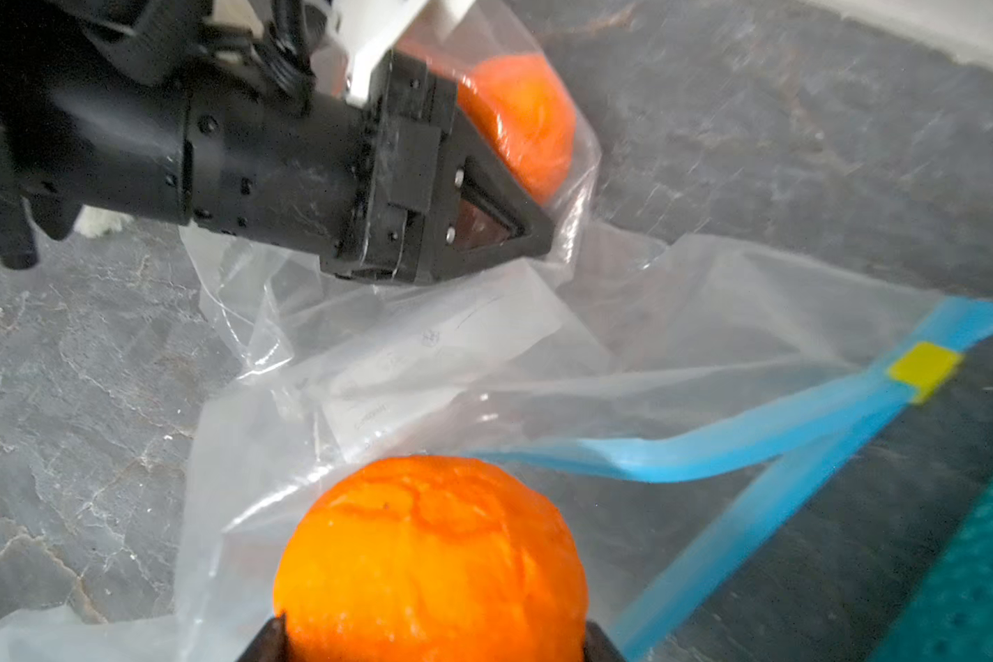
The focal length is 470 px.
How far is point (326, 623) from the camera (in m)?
0.079
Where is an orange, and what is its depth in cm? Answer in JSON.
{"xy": [430, 580], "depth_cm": 7.6}
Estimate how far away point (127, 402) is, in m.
0.269
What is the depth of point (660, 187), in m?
0.262
